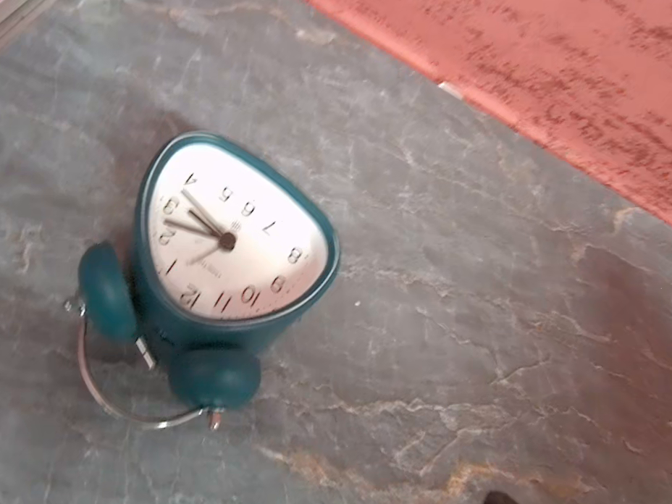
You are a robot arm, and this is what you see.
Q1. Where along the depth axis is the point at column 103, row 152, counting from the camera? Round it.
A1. approx. 24 centimetres

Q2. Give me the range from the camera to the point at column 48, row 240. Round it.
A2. approx. 20 centimetres

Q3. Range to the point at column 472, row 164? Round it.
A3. approx. 38 centimetres

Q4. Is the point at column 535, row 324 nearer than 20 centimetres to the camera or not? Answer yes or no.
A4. no

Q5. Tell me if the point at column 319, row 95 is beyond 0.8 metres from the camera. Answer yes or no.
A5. no

